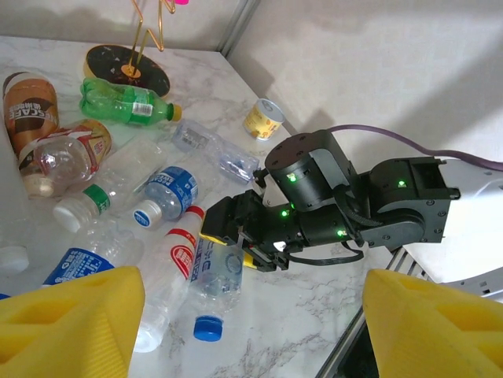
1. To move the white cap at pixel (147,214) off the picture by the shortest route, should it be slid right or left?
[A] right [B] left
B
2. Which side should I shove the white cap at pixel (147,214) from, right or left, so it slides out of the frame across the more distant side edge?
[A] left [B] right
A
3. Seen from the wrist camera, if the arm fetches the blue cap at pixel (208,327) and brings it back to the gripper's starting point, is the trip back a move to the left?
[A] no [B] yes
A
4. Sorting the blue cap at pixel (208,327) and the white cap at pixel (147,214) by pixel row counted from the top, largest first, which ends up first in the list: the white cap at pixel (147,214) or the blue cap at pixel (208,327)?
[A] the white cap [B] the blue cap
B
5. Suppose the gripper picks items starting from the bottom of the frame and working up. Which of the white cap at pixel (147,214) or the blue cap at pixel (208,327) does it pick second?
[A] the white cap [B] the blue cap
A
